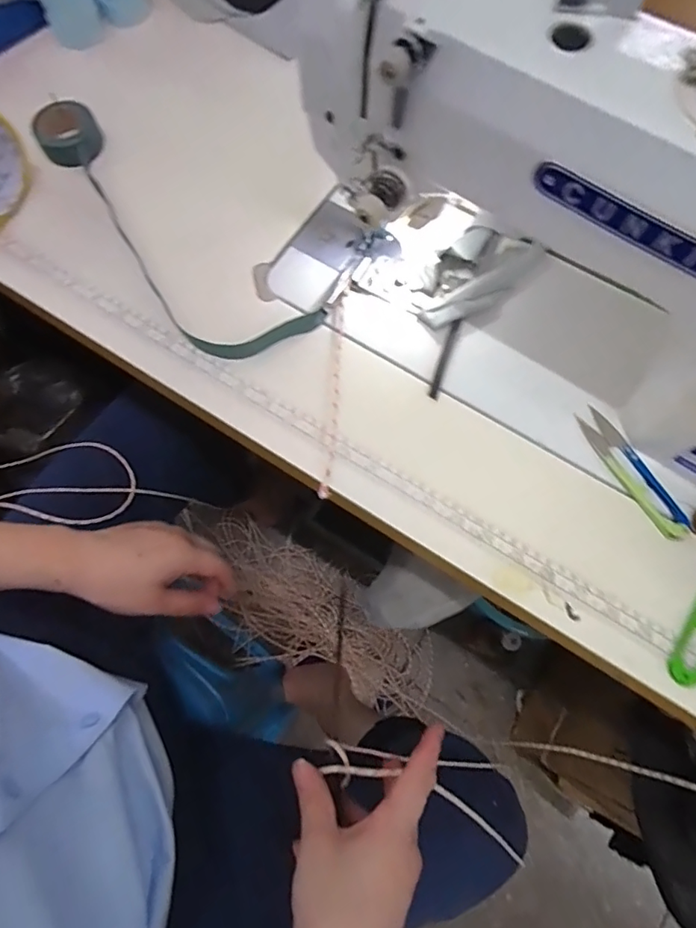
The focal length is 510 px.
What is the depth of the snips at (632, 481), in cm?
40.6
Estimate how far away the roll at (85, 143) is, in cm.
45.7
